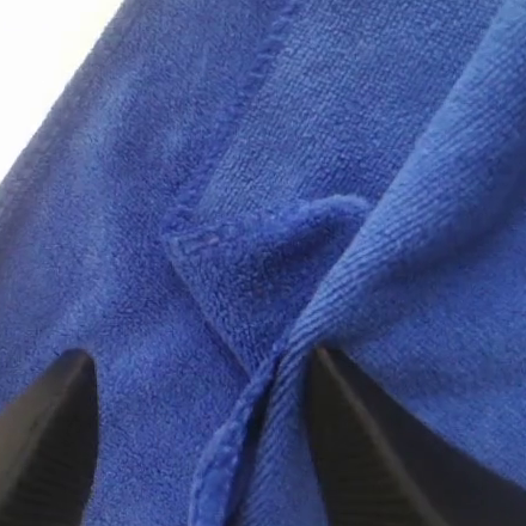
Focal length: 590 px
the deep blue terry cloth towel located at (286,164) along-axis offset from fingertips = 5 cm
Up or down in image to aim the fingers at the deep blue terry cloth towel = up
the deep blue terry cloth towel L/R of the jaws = right
